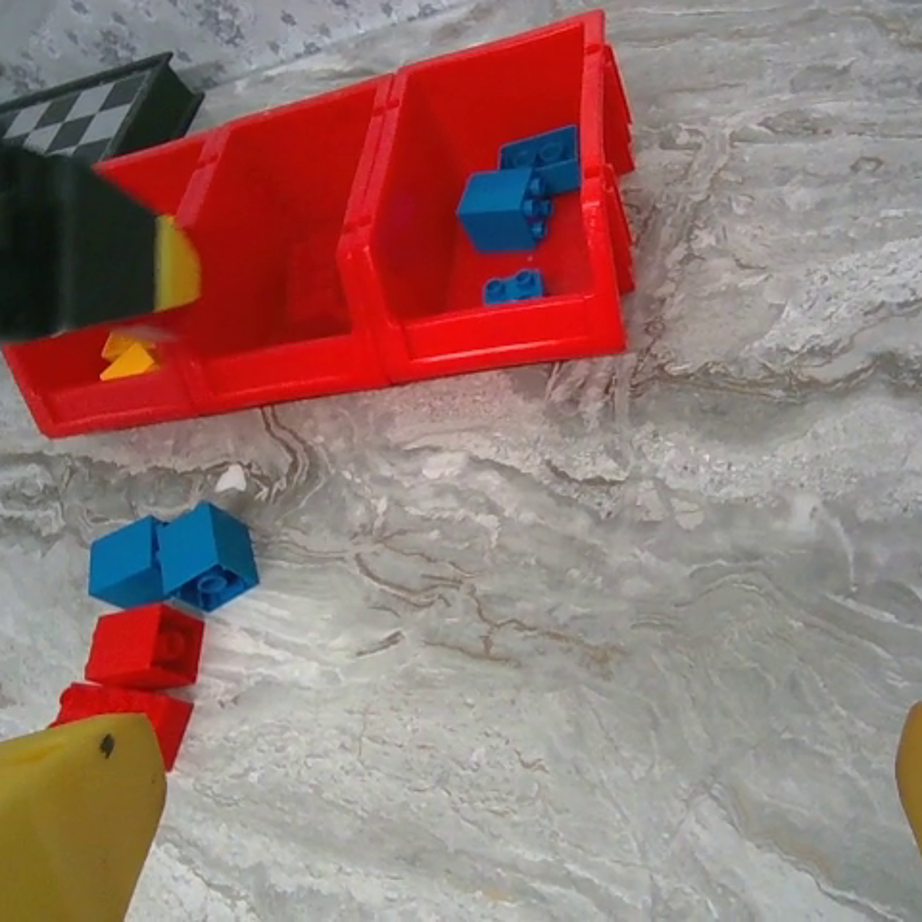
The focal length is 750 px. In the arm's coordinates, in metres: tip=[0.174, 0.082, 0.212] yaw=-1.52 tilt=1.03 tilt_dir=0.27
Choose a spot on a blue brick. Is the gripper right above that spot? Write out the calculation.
Blue brick: pixel (506, 206)
Where the gripper would land: (737, 852)
Error right in the picture ≈ -0.067 m
Error up in the picture ≈ 0.307 m
Picture right, in the arm's axes = (cos(yaw), sin(yaw)) = (cos(-1.52), sin(-1.52)) = (0.051, -0.999)
Picture up, in the arm's axes = (-sin(yaw), cos(yaw)) = (0.999, 0.051)
Move = error right · picture right + error up · picture up = -0.067 · (0.051, -0.999) + 0.307 · (0.999, 0.051) = (0.303, 0.083) m
New position = tip + move = (0.174, 0.082) + (0.303, 0.083) = (0.477, 0.165) m
Length of the move = √(0.303² + 0.083²) = 0.314 m
Lined up (within 0.02 m)? 0.314 ≥ 0.02, so no
